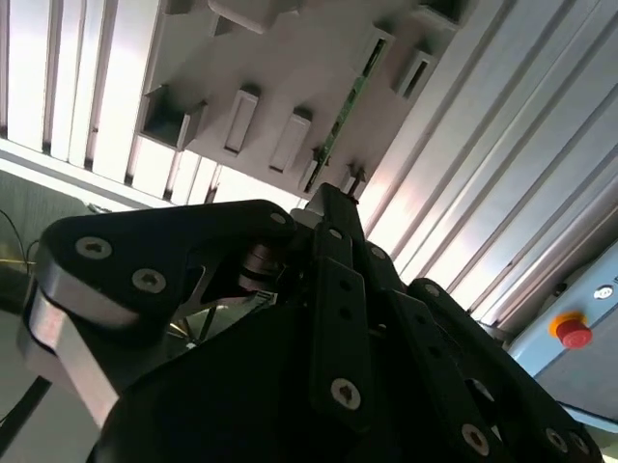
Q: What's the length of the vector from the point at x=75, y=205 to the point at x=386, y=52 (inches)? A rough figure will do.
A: 55 in
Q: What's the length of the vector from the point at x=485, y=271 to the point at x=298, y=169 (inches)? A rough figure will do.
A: 9 in
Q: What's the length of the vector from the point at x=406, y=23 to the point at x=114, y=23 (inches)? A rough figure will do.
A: 9 in
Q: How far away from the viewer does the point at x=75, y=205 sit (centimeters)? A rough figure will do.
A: 136 cm
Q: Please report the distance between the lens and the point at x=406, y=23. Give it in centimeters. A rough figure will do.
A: 29 cm
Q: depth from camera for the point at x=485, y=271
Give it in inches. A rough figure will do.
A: 16 in
